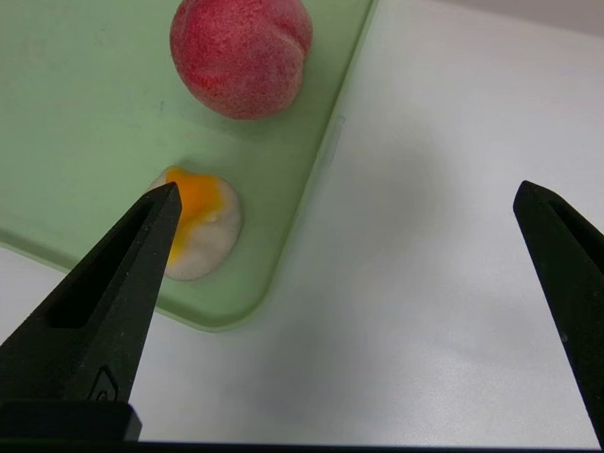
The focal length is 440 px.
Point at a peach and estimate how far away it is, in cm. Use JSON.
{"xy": [240, 25], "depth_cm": 19.1}
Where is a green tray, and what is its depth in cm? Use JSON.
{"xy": [41, 113], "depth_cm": 28.1}
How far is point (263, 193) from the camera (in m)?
0.254
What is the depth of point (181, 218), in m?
0.215
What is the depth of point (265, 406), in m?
0.239
